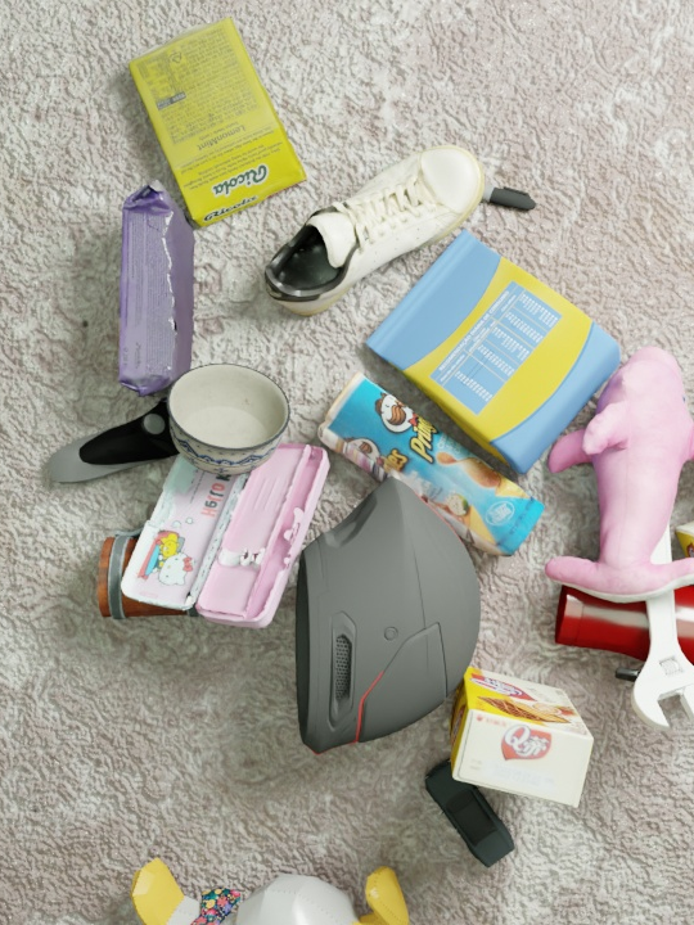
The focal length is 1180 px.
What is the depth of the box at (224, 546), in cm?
113.5
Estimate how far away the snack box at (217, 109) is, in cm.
117.9
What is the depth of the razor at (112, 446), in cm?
117.2
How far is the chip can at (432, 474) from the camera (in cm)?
116.1
